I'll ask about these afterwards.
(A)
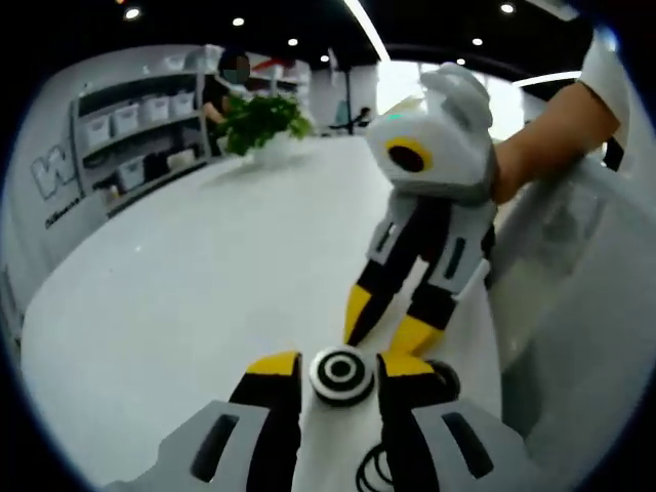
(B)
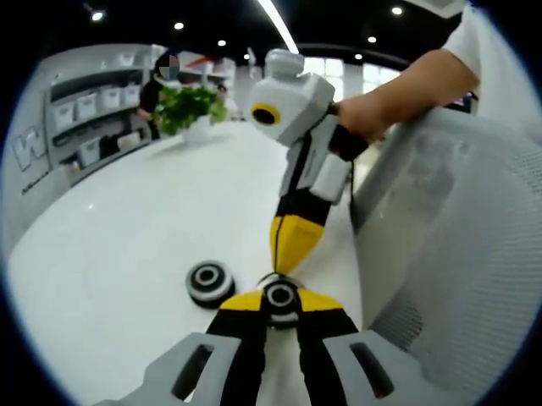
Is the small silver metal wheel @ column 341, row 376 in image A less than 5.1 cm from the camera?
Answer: No
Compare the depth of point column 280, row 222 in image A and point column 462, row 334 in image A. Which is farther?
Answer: Point column 280, row 222 in image A
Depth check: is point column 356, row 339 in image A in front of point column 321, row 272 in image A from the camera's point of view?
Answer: Yes
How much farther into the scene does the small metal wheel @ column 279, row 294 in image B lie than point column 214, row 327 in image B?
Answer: Approximately 6.2 cm
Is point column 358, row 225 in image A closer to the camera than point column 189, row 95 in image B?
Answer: Yes
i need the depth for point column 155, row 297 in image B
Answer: Approximately 12.8 cm
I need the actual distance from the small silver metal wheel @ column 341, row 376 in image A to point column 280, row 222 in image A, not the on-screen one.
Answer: Approximately 27.7 cm
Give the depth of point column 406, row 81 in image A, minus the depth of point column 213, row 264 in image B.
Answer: 322.6 cm
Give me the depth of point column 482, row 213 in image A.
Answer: Approximately 11.1 cm
